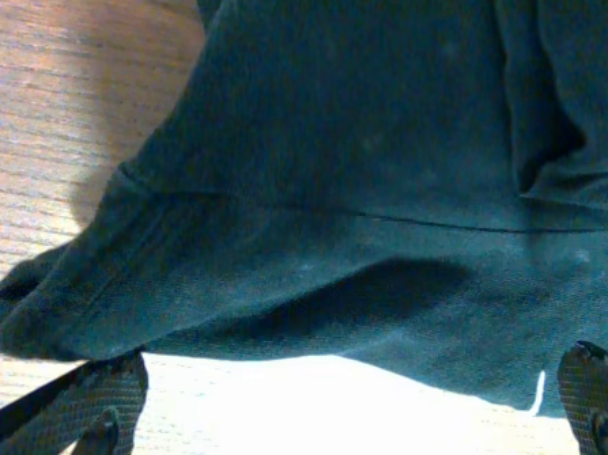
Judging by the wrist camera, the tool tip reaches alignment with the dark fabric @ (x=449, y=184) by moving up.
To line the gripper up with the dark fabric @ (x=449, y=184), it needs to move one inch right.
From where the picture was taken, the dark fabric @ (x=449, y=184) is about four inches away.
